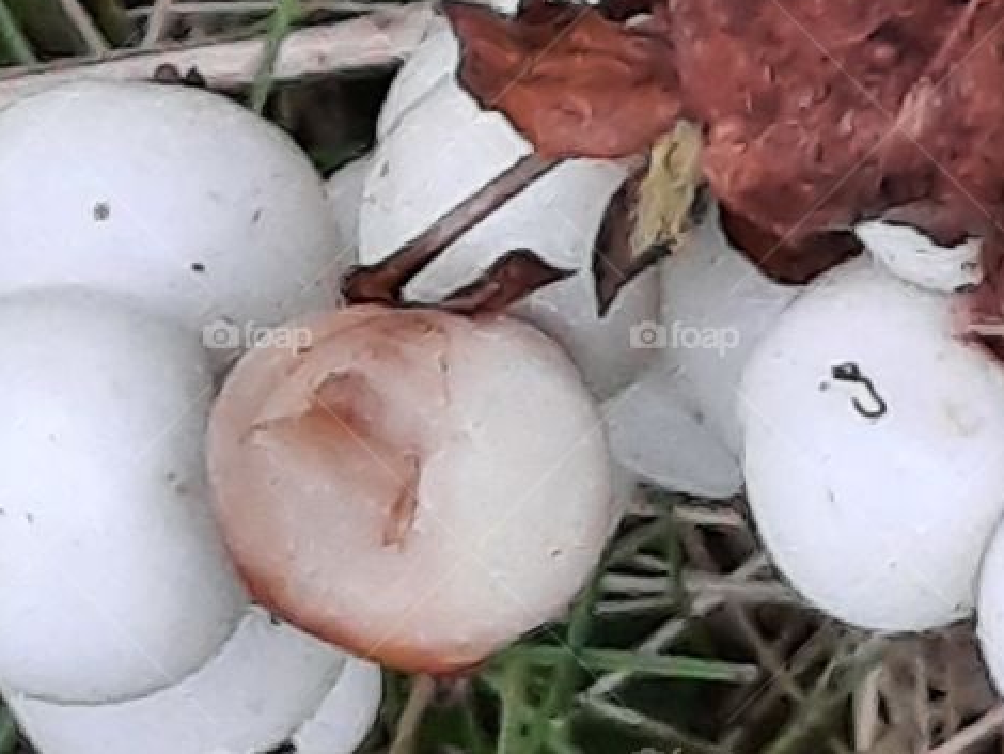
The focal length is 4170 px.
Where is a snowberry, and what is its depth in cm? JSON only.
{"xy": [411, 483], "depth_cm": 12.8}
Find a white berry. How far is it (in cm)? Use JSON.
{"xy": [137, 210], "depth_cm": 13.5}
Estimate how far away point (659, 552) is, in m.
0.18
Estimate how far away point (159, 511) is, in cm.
12.9
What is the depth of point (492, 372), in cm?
13.0
